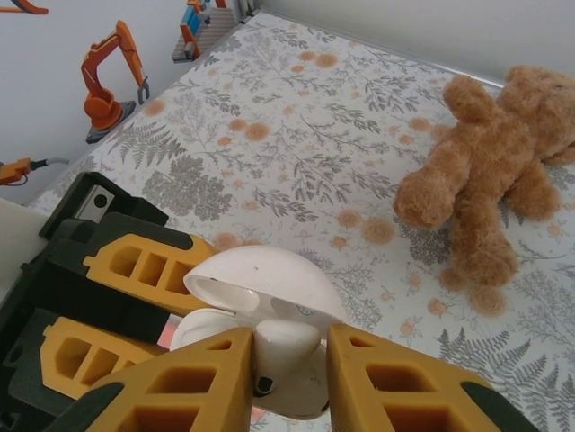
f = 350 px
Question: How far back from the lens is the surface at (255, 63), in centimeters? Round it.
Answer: 68 cm

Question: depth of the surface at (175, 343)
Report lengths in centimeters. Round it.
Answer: 10 cm

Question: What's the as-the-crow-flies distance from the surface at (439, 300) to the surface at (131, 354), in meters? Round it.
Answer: 0.38 m

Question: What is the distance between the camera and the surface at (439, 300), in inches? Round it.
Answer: 16 in

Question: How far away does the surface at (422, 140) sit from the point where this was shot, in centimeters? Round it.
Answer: 53 cm

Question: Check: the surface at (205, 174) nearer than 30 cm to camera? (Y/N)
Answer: N

